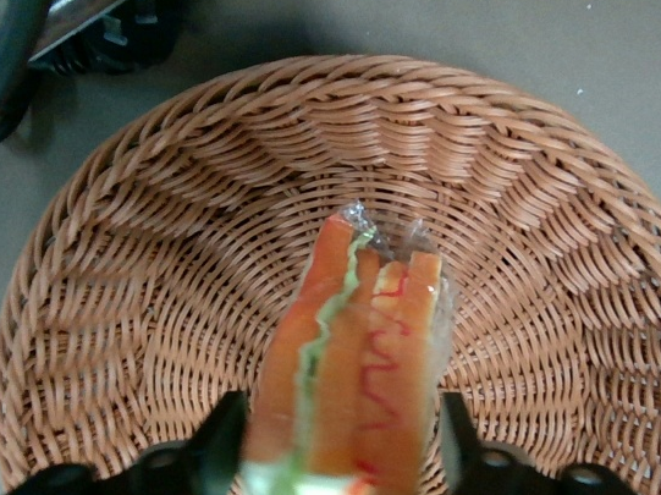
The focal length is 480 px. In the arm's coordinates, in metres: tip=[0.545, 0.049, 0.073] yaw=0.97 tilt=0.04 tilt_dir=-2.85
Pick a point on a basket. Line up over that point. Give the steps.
Basket: at (160, 267)
Where the gripper would land: (346, 413)
Gap right in the image ≈ -0.092 m
Gap up in the image ≈ 0.044 m
Image right, in the arm's axes = (cos(yaw), sin(yaw)) = (cos(0.97), sin(0.97)) = (0.565, 0.825)
Image up, in the arm's axes = (-sin(yaw), cos(yaw)) = (-0.825, 0.565)
Move = gap right · image right + gap up · image up = -0.092 · (0.565, 0.825) + 0.044 · (-0.825, 0.565) = (-0.088, -0.051) m
New position = tip + move = (0.545, 0.049) + (-0.088, -0.051) = (0.457, -0.002) m
Length of the move = √((-0.088)² + (-0.051)²) = 0.102 m
Lined up to begin with (within 0.02 m)? 0.102 ≥ 0.02, so no
